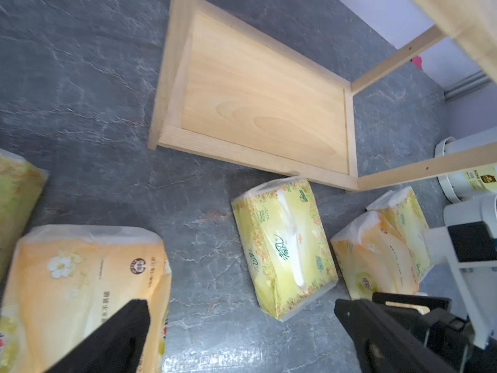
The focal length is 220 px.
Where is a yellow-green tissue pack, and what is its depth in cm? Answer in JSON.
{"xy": [292, 270], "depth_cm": 23.2}
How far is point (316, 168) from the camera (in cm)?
30.0
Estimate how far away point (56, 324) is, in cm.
14.5
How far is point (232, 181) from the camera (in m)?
0.264
